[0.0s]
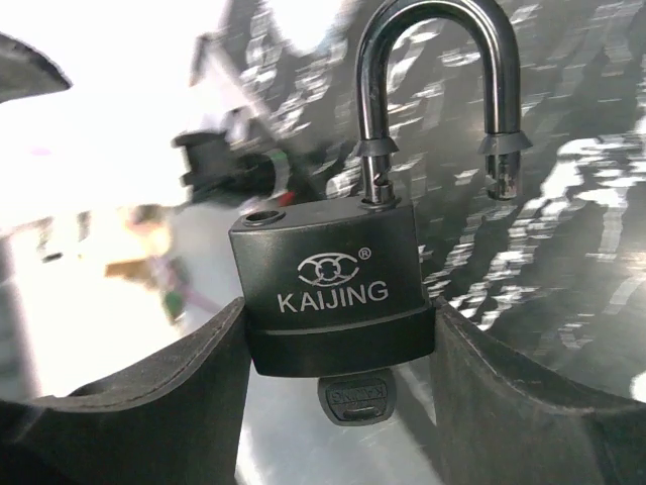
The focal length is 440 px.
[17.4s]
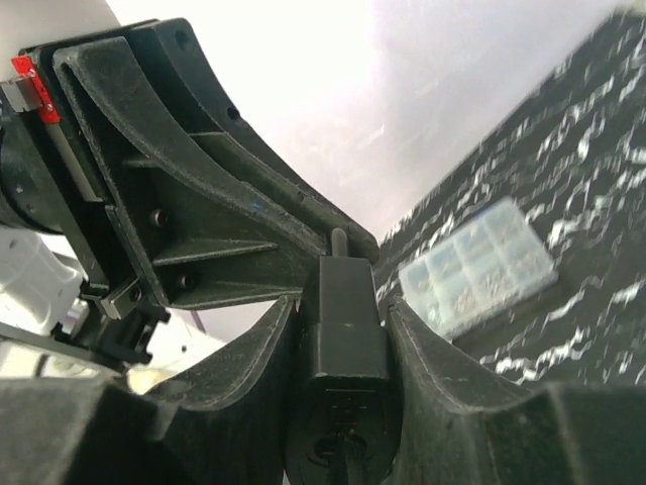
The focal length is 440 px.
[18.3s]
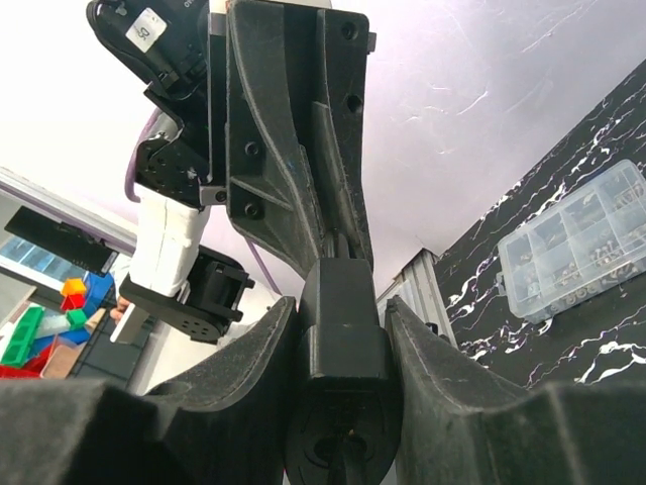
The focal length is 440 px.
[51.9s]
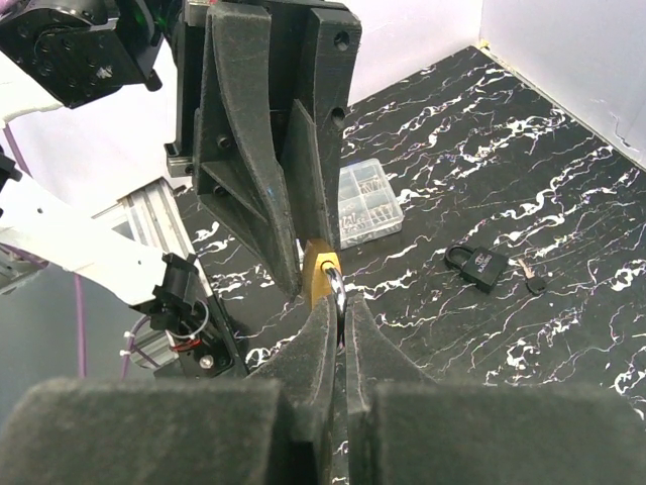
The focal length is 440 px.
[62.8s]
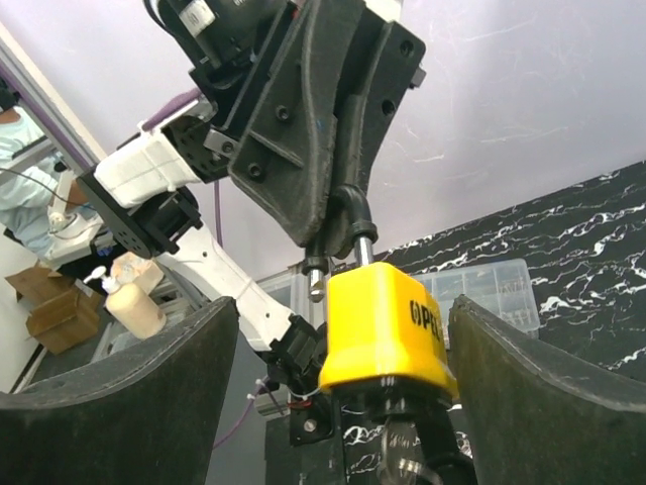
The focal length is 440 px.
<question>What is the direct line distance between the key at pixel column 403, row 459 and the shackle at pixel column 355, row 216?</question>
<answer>8.0 centimeters</answer>
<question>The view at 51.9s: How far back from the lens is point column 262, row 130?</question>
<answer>18.4 centimeters</answer>
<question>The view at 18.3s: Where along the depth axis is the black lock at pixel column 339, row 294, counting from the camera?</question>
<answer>12.4 centimeters</answer>
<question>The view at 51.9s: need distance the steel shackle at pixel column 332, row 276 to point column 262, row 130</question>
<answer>7.1 centimeters</answer>
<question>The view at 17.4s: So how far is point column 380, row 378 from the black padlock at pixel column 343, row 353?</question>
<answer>1.1 centimeters</answer>
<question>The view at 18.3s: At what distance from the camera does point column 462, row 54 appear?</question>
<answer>66.3 centimeters</answer>
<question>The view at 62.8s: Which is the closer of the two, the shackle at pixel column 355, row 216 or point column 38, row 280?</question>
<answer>The shackle at pixel column 355, row 216</answer>
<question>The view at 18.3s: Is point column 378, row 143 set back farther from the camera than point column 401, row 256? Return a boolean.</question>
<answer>False</answer>
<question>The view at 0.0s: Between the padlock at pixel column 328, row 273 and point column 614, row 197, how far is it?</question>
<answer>27.2 centimeters</answer>
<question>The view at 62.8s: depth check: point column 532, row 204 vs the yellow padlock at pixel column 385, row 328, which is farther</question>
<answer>Point column 532, row 204</answer>
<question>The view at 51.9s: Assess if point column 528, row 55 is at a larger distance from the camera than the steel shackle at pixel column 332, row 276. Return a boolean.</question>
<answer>True</answer>
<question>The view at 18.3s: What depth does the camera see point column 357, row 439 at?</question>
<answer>10.7 centimeters</answer>
